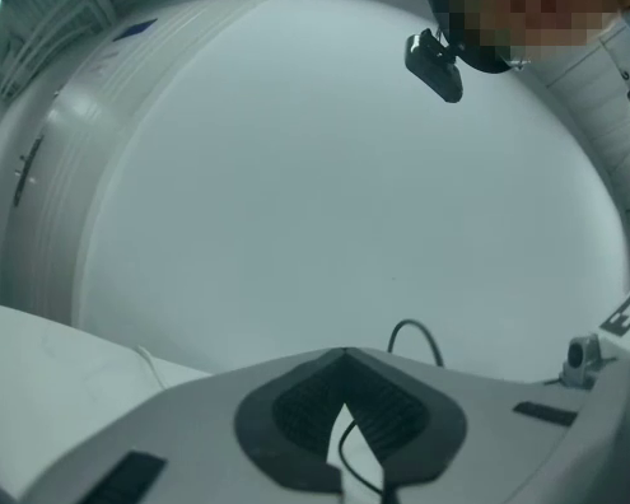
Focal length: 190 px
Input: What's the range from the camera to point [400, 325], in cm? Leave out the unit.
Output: 32.1
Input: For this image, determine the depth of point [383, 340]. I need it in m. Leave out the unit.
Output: 0.326
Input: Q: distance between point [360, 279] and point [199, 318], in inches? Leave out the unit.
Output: 13.2
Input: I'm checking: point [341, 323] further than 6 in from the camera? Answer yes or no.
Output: yes
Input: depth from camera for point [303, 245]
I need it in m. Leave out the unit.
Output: 0.331
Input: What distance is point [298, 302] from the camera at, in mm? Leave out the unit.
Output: 339
